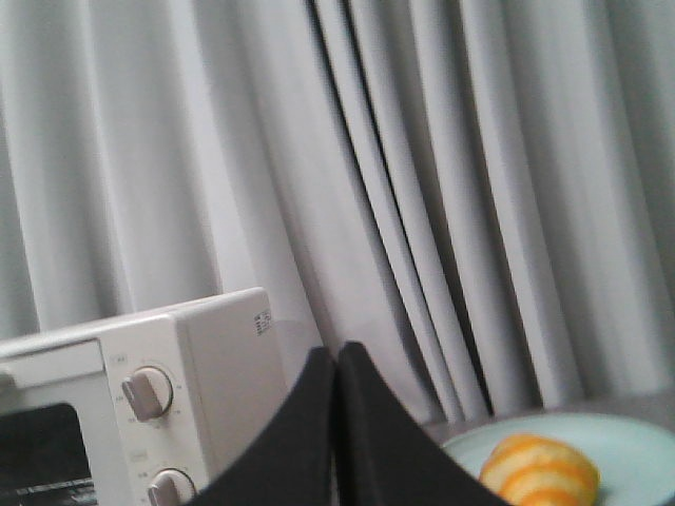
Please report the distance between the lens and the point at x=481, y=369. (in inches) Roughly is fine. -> The distance from the camera to the point at x=481, y=369 is 26 inches.
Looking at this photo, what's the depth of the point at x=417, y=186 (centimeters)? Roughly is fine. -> Looking through the camera, the point at x=417, y=186 is about 66 centimeters away.
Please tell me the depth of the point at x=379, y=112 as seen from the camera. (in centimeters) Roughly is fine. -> The estimated depth of the point at x=379, y=112 from the camera is 65 centimeters.
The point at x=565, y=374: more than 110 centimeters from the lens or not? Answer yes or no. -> no
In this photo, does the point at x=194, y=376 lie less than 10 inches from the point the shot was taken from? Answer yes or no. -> no
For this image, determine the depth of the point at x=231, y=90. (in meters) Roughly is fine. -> Looking through the camera, the point at x=231, y=90 is about 0.69 meters away.
